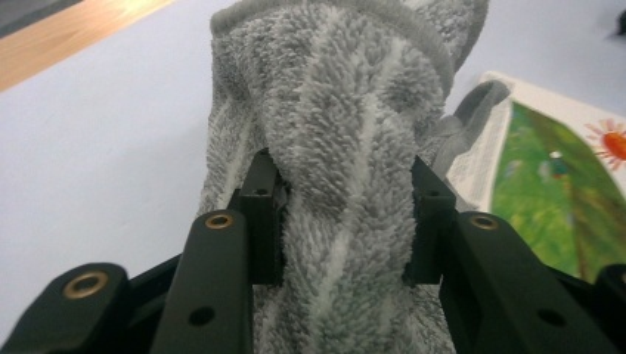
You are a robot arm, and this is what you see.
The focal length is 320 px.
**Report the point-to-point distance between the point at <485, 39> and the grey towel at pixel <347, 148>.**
28.3 cm.

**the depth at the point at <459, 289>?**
6.8 cm.

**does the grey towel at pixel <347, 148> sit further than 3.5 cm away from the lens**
Yes.

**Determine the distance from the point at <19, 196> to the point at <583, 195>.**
37.9 cm.

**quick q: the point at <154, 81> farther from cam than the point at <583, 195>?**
Yes.

